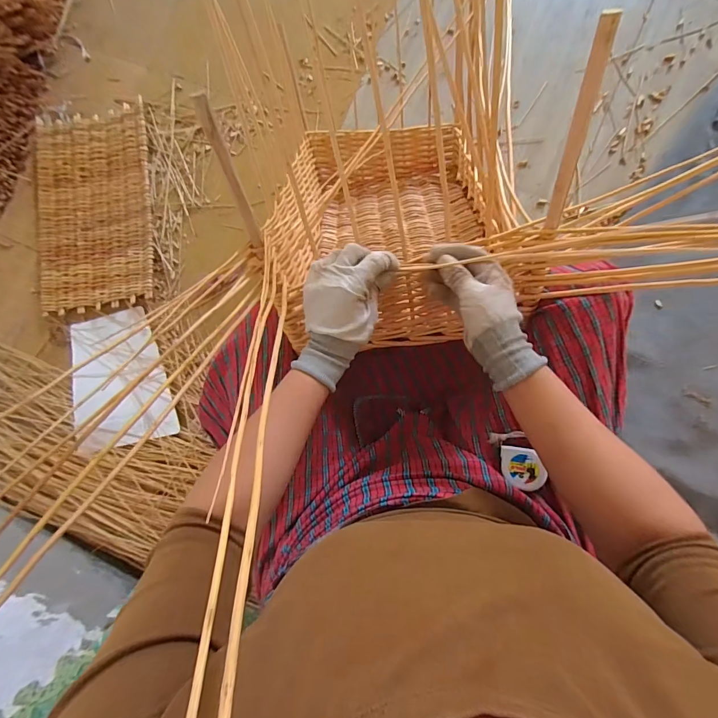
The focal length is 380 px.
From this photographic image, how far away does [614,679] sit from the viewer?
18.3cm

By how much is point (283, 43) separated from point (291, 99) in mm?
180

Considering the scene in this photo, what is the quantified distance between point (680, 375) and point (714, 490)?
0.730ft

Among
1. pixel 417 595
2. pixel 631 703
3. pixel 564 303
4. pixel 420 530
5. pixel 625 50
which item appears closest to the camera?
pixel 631 703

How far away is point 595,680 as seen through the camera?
0.183 m

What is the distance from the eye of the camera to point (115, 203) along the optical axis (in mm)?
994

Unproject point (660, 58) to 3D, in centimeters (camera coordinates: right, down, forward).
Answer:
(70.3, -70.0, 89.0)

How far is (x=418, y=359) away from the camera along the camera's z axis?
738 millimetres

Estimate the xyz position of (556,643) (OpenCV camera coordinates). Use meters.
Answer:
(0.101, 0.145, 0.199)

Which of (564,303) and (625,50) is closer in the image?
(564,303)

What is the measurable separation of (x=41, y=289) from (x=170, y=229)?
1.258 ft

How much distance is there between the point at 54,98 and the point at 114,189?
36.1 centimetres

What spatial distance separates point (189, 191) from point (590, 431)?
3.407 feet

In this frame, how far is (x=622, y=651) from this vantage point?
0.639 ft

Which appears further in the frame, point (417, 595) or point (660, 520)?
point (660, 520)

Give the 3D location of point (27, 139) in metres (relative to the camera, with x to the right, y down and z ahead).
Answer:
(-0.907, -0.602, 1.030)

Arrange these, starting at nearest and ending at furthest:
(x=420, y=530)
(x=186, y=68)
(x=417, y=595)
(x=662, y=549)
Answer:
1. (x=417, y=595)
2. (x=420, y=530)
3. (x=662, y=549)
4. (x=186, y=68)

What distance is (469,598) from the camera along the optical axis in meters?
0.223

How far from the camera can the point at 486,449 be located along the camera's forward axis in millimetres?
503

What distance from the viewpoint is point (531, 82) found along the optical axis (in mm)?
914

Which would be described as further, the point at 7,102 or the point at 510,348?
the point at 7,102

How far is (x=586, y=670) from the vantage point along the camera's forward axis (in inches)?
7.36

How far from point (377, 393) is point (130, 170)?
89.5 centimetres
